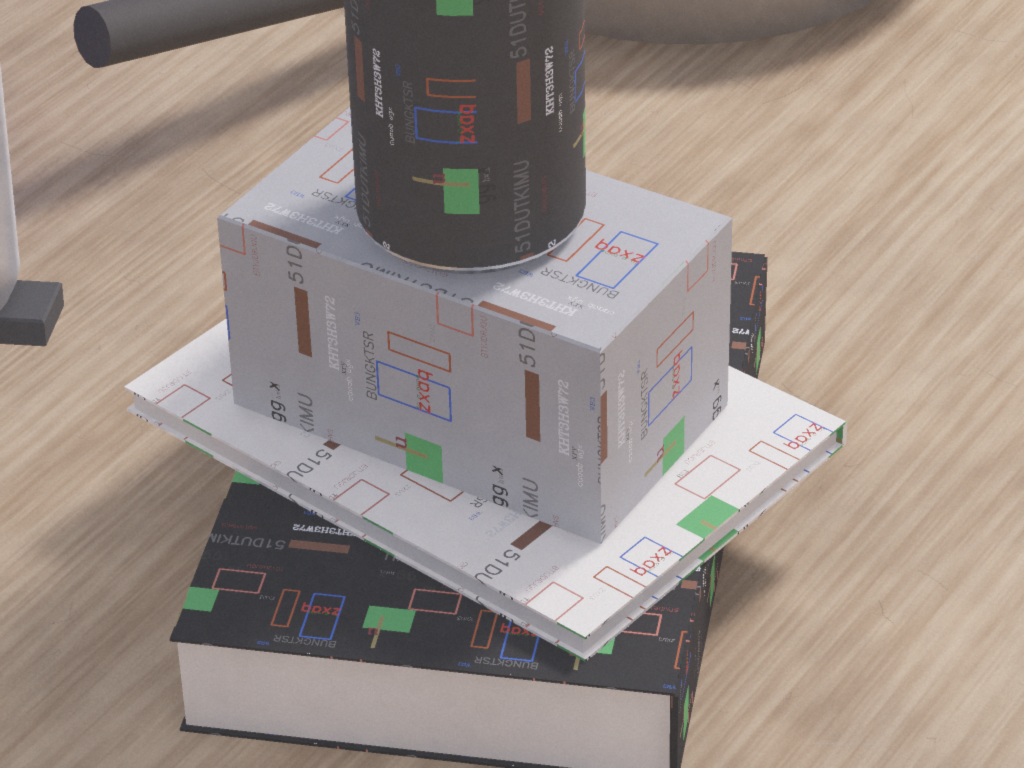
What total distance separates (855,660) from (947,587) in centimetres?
4.4

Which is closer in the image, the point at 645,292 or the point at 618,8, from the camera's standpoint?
the point at 645,292

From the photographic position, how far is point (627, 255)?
923 mm

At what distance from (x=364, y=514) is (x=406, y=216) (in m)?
0.09

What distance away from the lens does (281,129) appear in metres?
1.19

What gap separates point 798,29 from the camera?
1.24 metres

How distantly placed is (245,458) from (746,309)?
173mm

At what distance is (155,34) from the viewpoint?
1123mm

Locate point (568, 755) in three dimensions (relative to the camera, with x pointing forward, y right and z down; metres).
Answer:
(0.920, 0.016, 0.105)

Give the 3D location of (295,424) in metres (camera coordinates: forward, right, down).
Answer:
(0.975, -0.065, 0.012)

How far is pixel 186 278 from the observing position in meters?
1.12

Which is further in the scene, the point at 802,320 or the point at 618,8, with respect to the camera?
the point at 618,8

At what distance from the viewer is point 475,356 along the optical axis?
91.6cm

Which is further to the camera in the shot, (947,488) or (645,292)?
(947,488)

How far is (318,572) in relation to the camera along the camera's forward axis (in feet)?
3.08

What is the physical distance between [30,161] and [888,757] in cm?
42.0

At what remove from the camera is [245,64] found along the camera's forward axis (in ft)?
4.02
